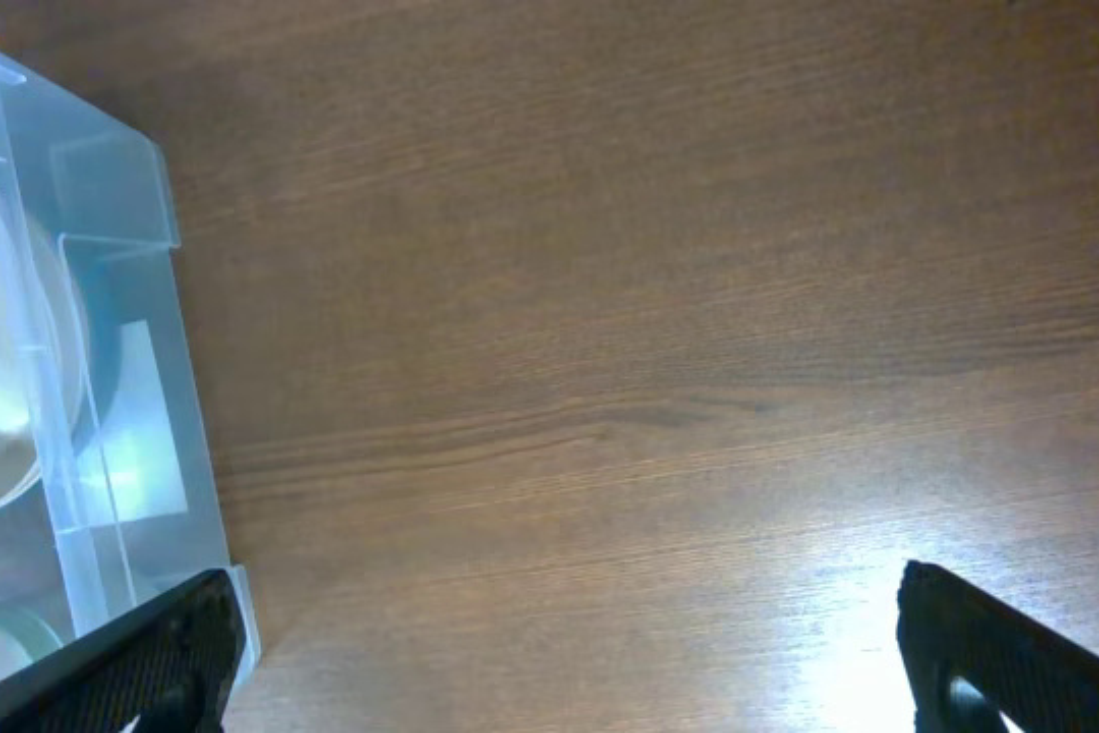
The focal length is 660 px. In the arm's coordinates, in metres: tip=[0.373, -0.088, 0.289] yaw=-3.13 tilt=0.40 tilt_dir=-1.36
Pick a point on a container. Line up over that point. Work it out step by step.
Container: at (96, 538)
Spot straight below the gripper: (599, 407)
Gap right in the image ~ -0.222 m
Gap up in the image ~ -0.050 m
Image right, in the arm's axes = (cos(yaw), sin(yaw)) = (cos(-3.13), sin(-3.13)) = (-1.000, -0.012)
Image up, in the arm's axes = (-sin(yaw), cos(yaw)) = (0.012, -1.000)
Move = gap right * image right + gap up * image up = -0.222 * (-1.000, -0.012) + (-0.050) * (0.012, -1.000) = (0.221, 0.053) m
Goal = tip + move = (0.373, -0.088) + (0.221, 0.053) = (0.594, -0.035) m
Distance to move = sqrt(0.221**2 + 0.053**2) = 0.227 m
Lined up before the move (within 0.02 m)? 0.227 >= 0.02, so no
